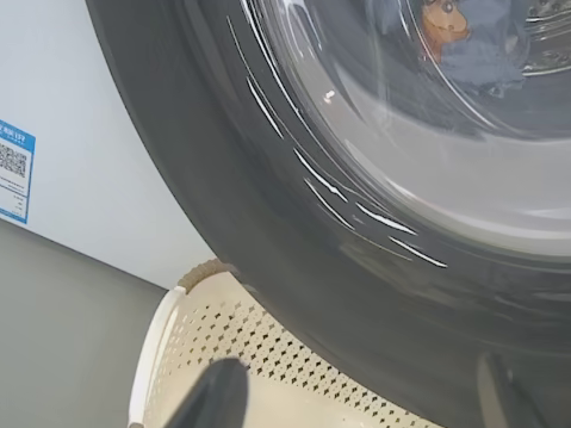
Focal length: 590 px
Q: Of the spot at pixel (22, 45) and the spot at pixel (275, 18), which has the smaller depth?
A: The spot at pixel (275, 18)
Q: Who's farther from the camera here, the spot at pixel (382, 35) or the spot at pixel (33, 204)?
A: The spot at pixel (33, 204)
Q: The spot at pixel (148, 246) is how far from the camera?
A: 53.5 centimetres
